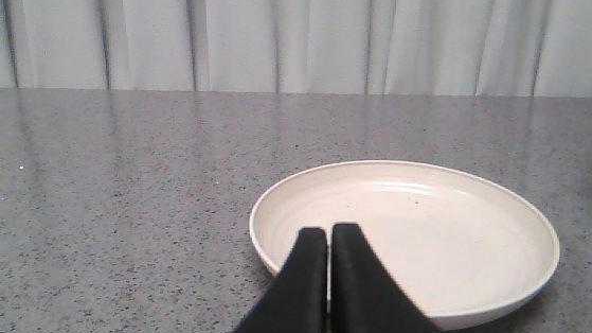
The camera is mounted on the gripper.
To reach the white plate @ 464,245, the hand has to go right.
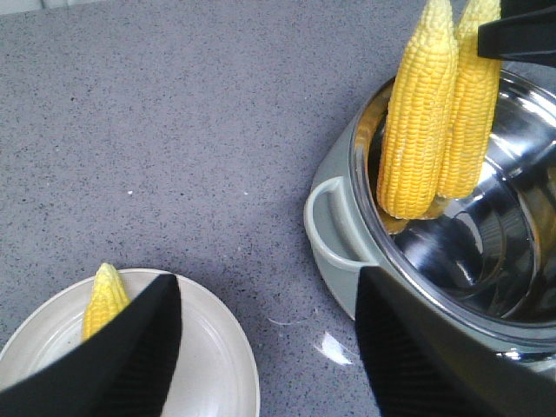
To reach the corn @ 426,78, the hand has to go right.
